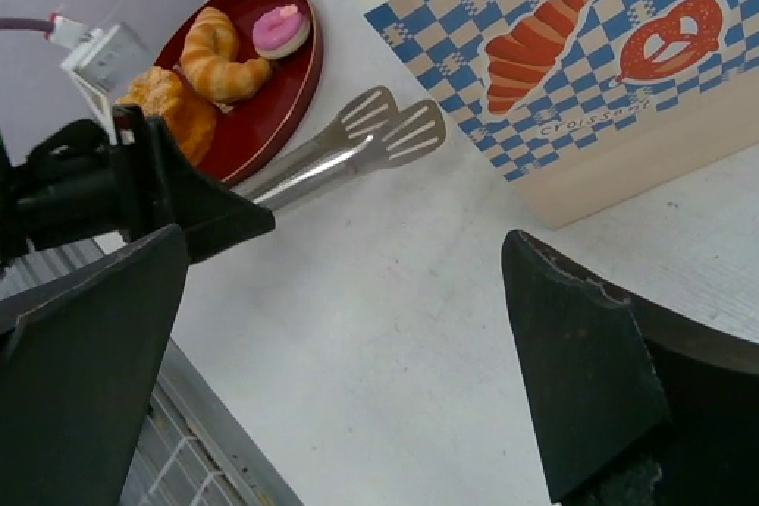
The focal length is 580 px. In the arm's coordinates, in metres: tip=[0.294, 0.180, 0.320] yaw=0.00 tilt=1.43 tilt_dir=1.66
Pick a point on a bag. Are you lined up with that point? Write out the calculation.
Bag: pixel (617, 35)
Spot straight below the gripper: (592, 400)
Error right in the picture ≈ 0.073 m
Error up in the picture ≈ 0.132 m
Picture right, in the arm's axes = (cos(yaw), sin(yaw)) = (cos(0.00), sin(0.00)) = (1.000, 0.000)
Picture up, in the arm's axes = (-sin(yaw), cos(yaw)) = (0.000, 1.000)
Move = error right × picture right + error up × picture up = 0.073 × (1.000, 0.000) + 0.132 × (0.000, 1.000) = (0.073, 0.132) m
Goal = tip + move = (0.294, 0.180) + (0.073, 0.132) = (0.367, 0.312) m
Length of the move = √(0.073² + 0.132²) = 0.151 m
Lined up (within 0.02 m)? 0.151 ≥ 0.02, so no
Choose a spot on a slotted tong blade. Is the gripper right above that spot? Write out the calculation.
Slotted tong blade: pixel (372, 135)
Spot straight below the gripper: (592, 400)
Error right in the picture ≈ -0.116 m
Error up in the picture ≈ 0.193 m
Picture right, in the arm's axes = (cos(yaw), sin(yaw)) = (cos(0.00), sin(0.00)) = (1.000, 0.000)
Picture up, in the arm's axes = (-sin(yaw), cos(yaw)) = (0.000, 1.000)
Move = error right × picture right + error up × picture up = -0.116 × (1.000, 0.000) + 0.193 × (0.000, 1.000) = (-0.116, 0.193) m
Goal = tip + move = (0.294, 0.180) + (-0.116, 0.193) = (0.178, 0.373) m
Length of the move = √((-0.116)² + 0.193²) = 0.225 m
Lined up (within 0.02 m)? 0.225 ≥ 0.02, so no
